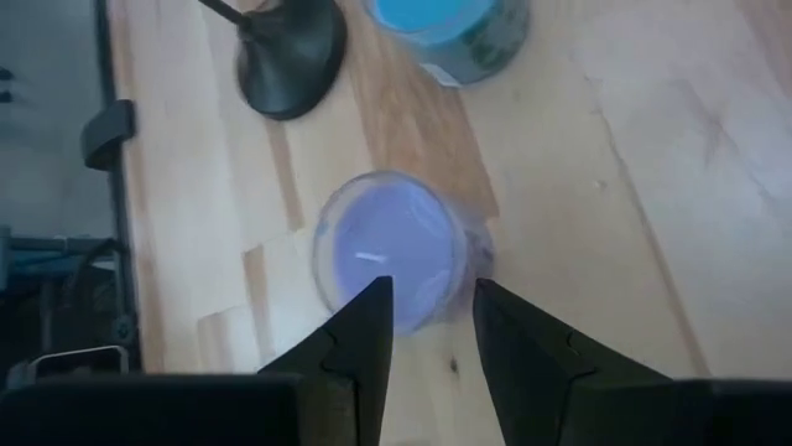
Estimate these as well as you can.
- How far should you strafe to line up with the black holder at (292,31) (cm)?
- 5.8 cm to the left
- Is the purple candle left or right of the robot hand?
- left
- Looking through the gripper camera, what's the vertical distance between the gripper's aim line and the black holder at (292,31) (cm)?
- 7.4 cm up
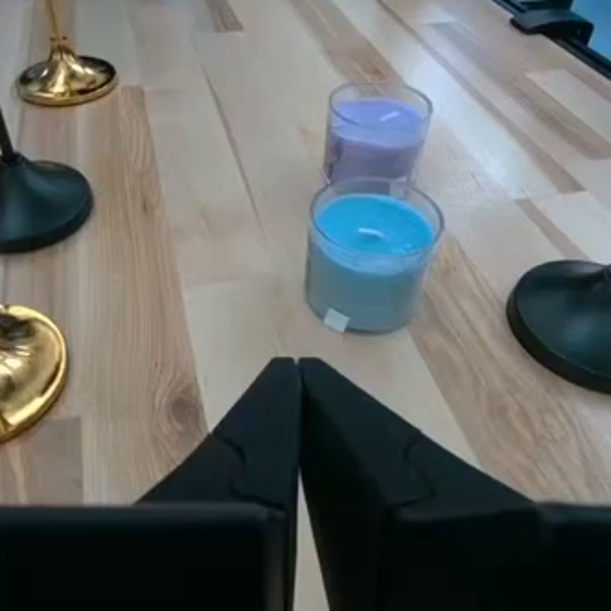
- How far should you strafe to line up with the black stemmed holder at (599,324) (cm)?
- 13.0 cm to the right
- Is the purple candle holder at (378,113) left or right of the robot hand?
- right
- Looking through the gripper camera, what's the vertical distance between the gripper's aim line and the purple candle holder at (378,113) (cm)?
- 3.4 cm up
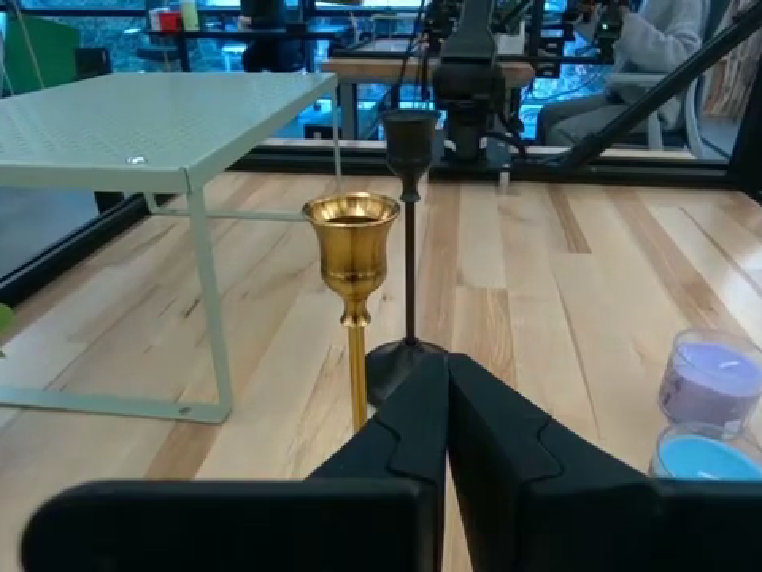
- How far should you strafe to line up with the black stemmed holder at (408,124) (cm)?
- 0.6 cm to the left
- Is the purple candle holder at (719,367) left or right of the robot hand?
- right
- Looking through the gripper camera, what's the vertical distance between the gripper's aim line and the black stemmed holder at (408,124) (cm)?
- 4.6 cm up
